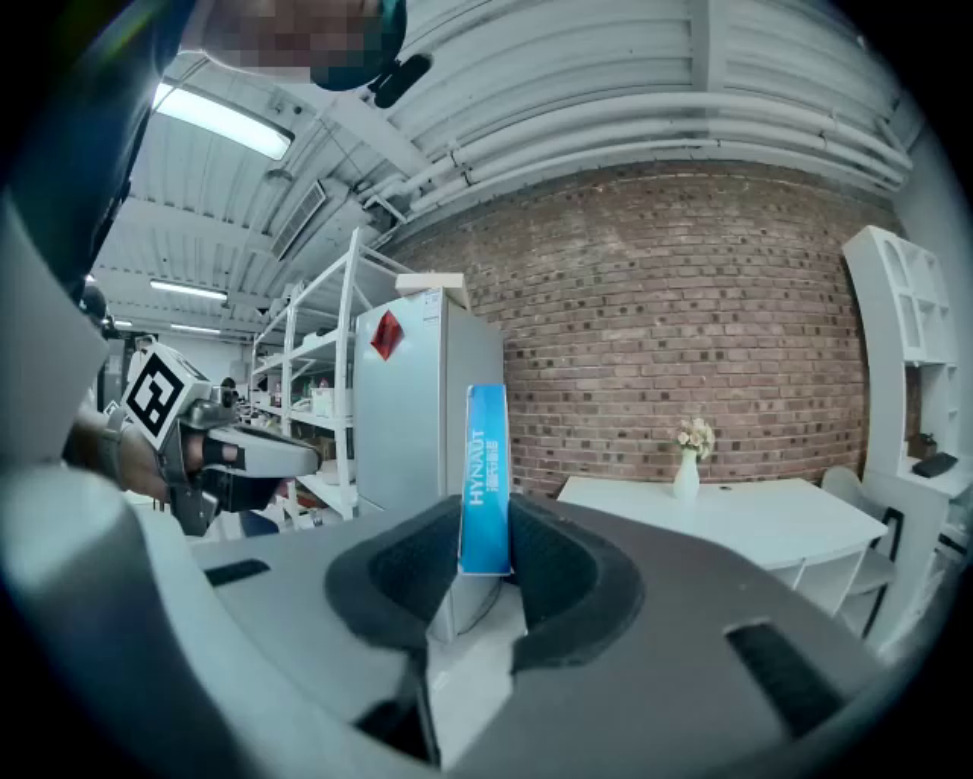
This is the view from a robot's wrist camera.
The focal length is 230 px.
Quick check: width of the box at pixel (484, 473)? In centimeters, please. The box at pixel (484, 473): about 2.2 centimeters.
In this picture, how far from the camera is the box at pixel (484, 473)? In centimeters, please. The box at pixel (484, 473) sits about 11.0 centimeters away.
